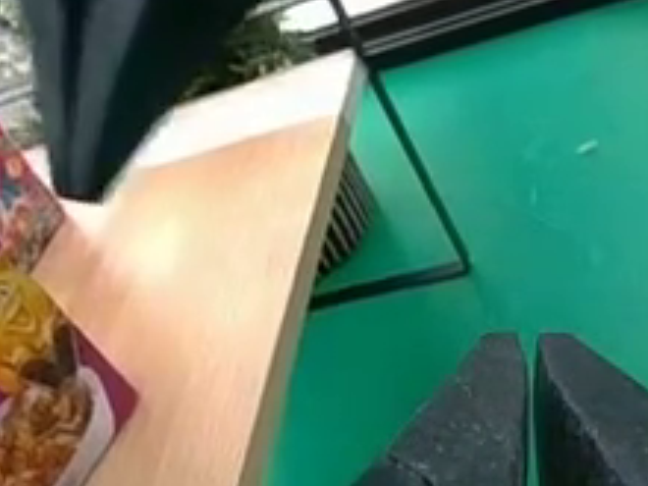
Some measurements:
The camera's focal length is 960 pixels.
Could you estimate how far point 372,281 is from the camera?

Approx. 543 millimeters

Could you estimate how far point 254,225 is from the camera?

Approx. 364 millimeters

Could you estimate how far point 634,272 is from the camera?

Approx. 456 millimeters

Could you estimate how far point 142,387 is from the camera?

Approx. 321 millimeters

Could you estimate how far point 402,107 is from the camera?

Approx. 663 millimeters

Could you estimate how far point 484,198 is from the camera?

Approx. 552 millimeters

